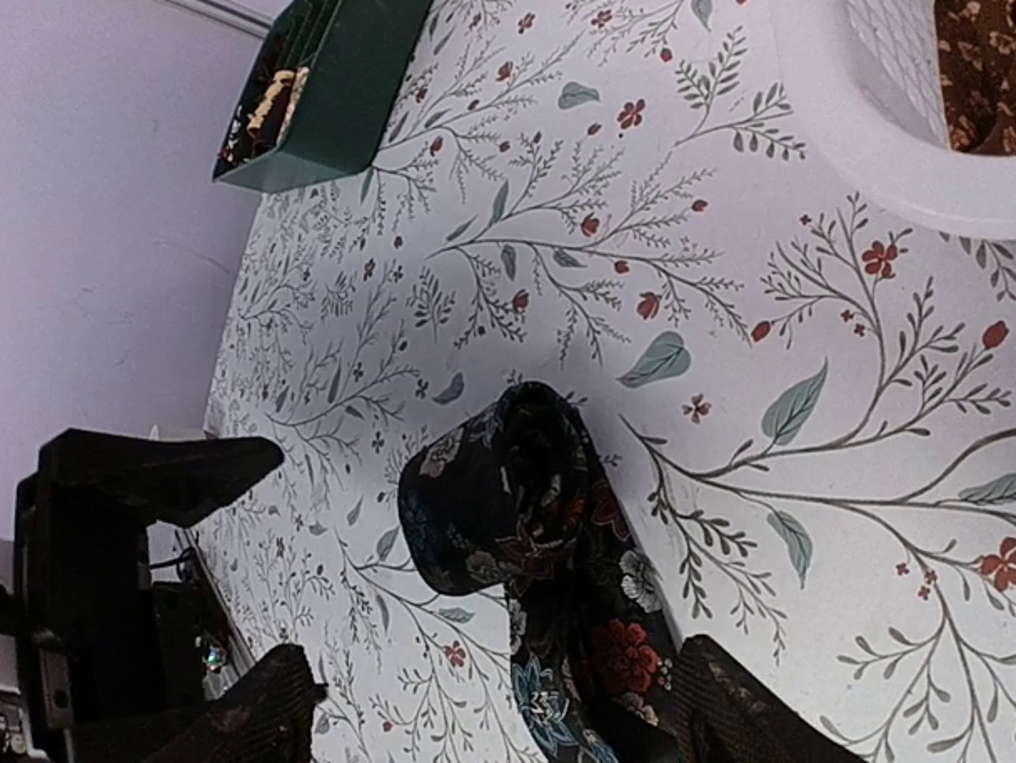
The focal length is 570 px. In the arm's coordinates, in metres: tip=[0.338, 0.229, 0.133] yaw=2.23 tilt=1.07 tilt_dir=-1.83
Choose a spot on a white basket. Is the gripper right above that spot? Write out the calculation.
White basket: pixel (858, 42)
Going straight down, the gripper lands at: (754, 601)
Gap right in the picture ≈ 0.086 m
Gap up in the picture ≈ 0.106 m
Picture right, in the arm's axes = (cos(yaw), sin(yaw)) = (cos(2.23), sin(2.23)) = (-0.612, 0.790)
Picture up, in the arm's axes = (-sin(yaw), cos(yaw)) = (-0.790, -0.612)
Move = gap right × picture right + gap up × picture up = 0.086 × (-0.612, 0.790) + 0.106 × (-0.790, -0.612) = (-0.136, 0.003) m
Target = tip + move = (0.338, 0.229) + (-0.136, 0.003) = (0.202, 0.232) m
Distance to move = √((-0.136)² + 0.003²) = 0.136 m
Lined up (within 0.02 m)? 0.136 ≥ 0.02, so no
